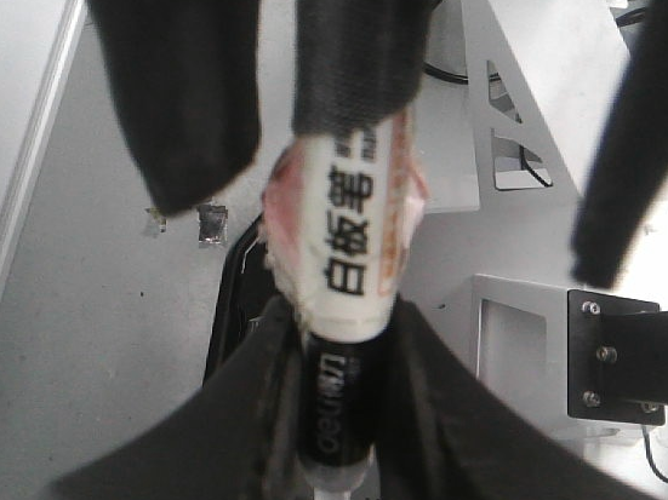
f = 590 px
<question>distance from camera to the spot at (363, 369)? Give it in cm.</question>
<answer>10.3cm</answer>
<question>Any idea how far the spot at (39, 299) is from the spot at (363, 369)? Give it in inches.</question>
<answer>39.9in</answer>
